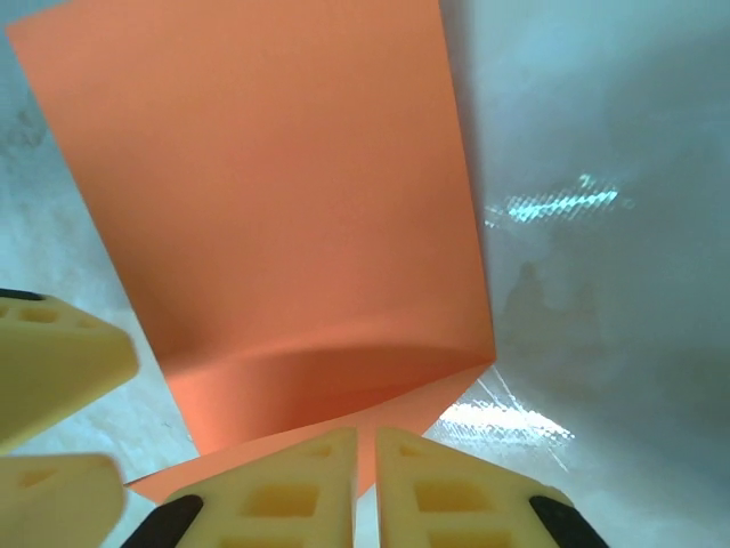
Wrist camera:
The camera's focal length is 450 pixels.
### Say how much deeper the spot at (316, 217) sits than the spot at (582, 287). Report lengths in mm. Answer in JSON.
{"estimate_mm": 24}

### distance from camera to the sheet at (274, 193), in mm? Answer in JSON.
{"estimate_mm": 123}

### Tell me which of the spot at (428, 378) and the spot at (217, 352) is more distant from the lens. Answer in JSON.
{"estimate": "spot at (217, 352)"}

